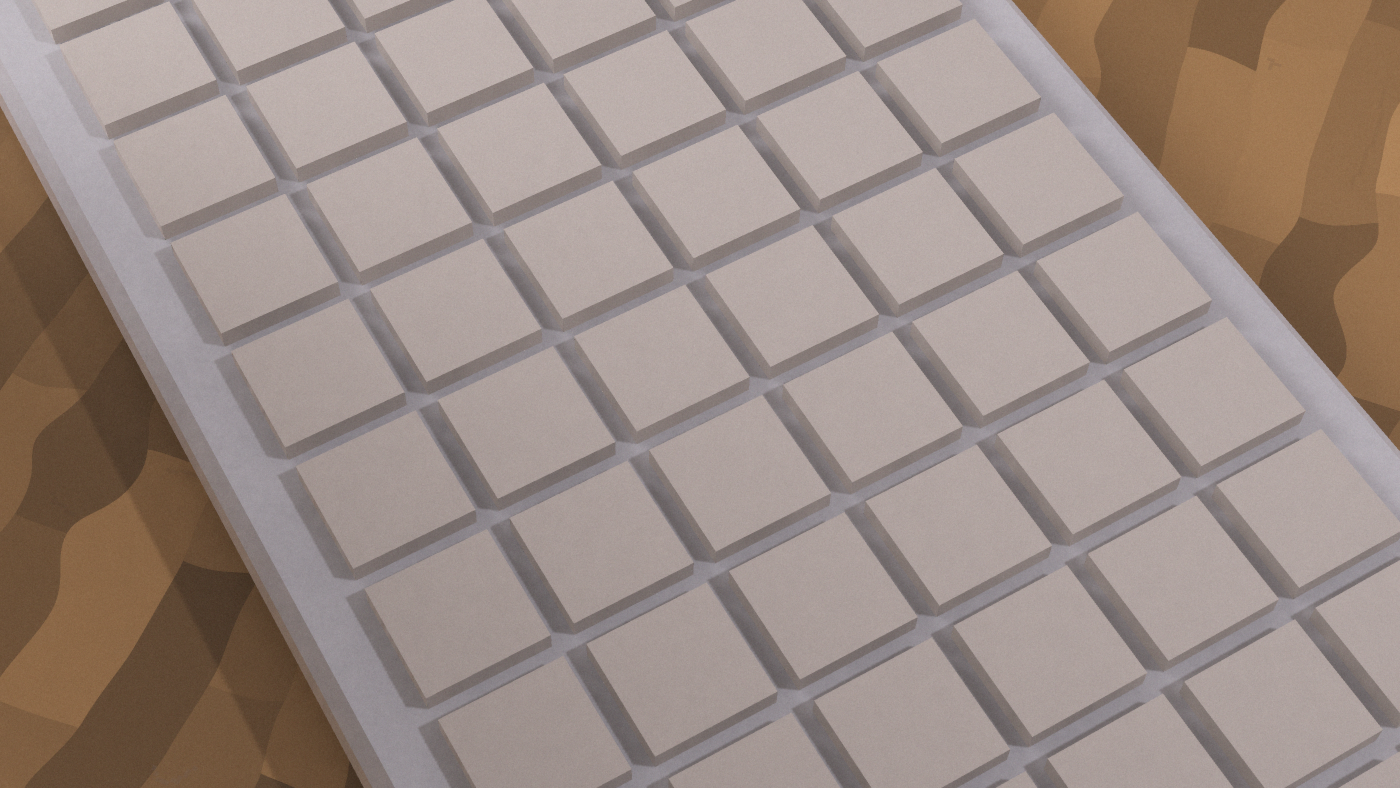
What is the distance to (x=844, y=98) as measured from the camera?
30.3 centimetres

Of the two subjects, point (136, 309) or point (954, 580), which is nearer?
point (954, 580)

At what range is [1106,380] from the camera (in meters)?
0.283

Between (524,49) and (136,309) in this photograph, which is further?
(524,49)

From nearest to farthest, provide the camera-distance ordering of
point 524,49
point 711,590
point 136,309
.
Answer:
1. point 711,590
2. point 136,309
3. point 524,49

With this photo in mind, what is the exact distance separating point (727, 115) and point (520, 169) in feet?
0.098

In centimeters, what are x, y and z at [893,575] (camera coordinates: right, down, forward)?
(2.3, 2.2, 26.8)

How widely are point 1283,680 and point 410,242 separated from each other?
0.120m

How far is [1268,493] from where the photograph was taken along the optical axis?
27.1 cm

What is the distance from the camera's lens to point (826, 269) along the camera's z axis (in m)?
0.288

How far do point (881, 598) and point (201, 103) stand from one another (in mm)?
116

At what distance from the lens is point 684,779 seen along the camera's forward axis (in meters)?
0.250

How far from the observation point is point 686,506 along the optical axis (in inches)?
10.59

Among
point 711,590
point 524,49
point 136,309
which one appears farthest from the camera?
point 524,49

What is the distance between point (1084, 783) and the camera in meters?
0.251

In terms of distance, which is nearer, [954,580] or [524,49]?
[954,580]

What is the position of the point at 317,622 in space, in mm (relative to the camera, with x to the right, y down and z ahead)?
(-45, 27, 263)

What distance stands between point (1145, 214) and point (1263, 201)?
1.10 inches

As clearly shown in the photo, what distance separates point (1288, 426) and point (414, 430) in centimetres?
10.7

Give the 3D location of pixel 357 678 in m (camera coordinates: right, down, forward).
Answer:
(-0.039, 0.033, 0.260)

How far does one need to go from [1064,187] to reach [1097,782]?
83 mm

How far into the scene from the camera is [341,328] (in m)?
0.282

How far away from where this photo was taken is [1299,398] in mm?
282
